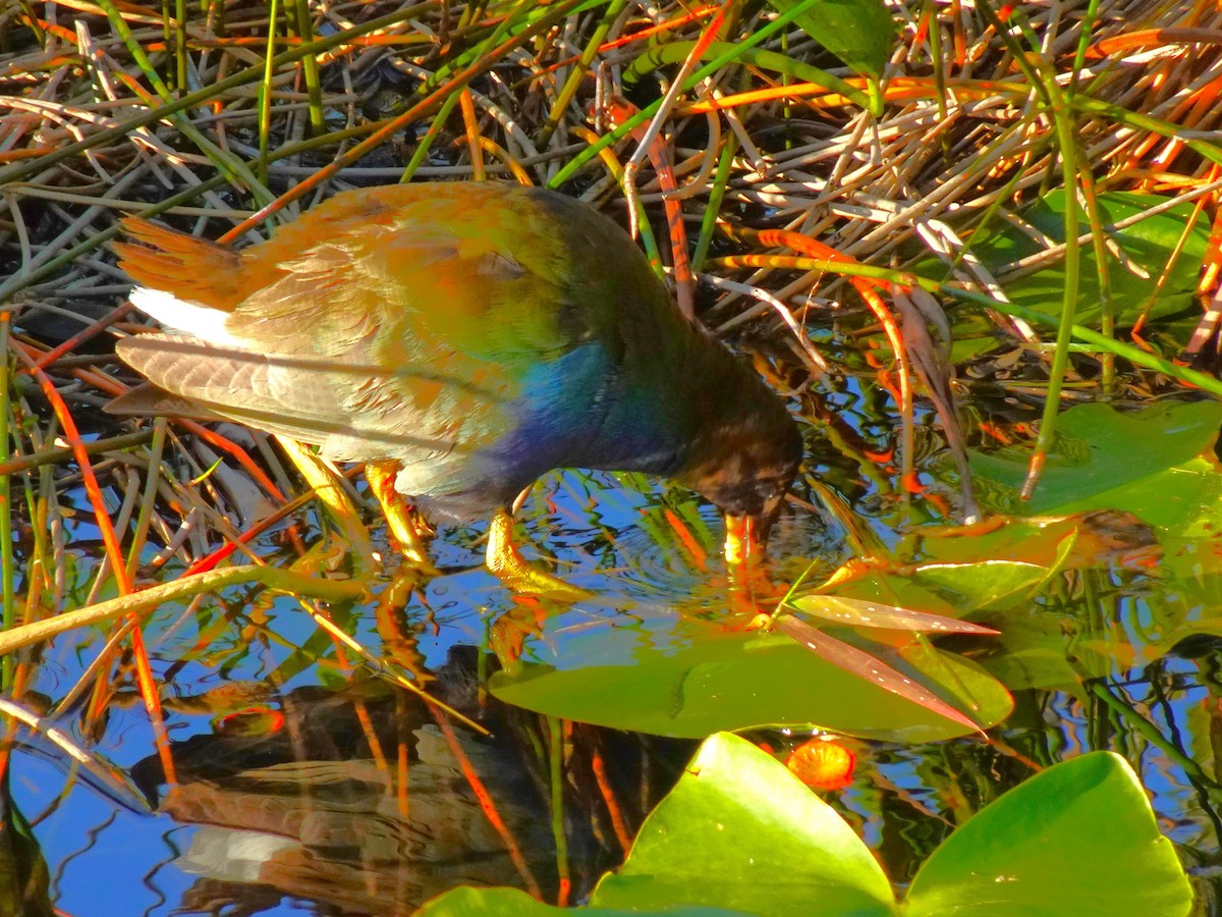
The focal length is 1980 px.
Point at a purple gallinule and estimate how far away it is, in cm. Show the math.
Position in the image: (454, 354)
Edge pixels: (136, 289), (792, 422)
Apparent size = sqrt((792 - 136)^2 + (422 - 289)^2) = 669 px
True size: about 28.3 cm
Distance from the camera = focal length * true size / apparent size = 1980 * 28.3 / 669 = 83.8 cm
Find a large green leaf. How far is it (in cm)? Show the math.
Position in the image: (739, 684)
Edge pixels: (497, 672), (1010, 702)
Apparent size = sqrt((1010 - 497)^2 + (702 - 672)^2) = 514 px
True size: about 18.7 cm
Distance from the camera = focal length * true size / apparent size = 1980 * 18.7 / 514 = 72.0 cm
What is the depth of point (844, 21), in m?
0.760
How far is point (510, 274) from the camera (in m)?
0.820
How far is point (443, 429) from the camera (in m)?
0.829
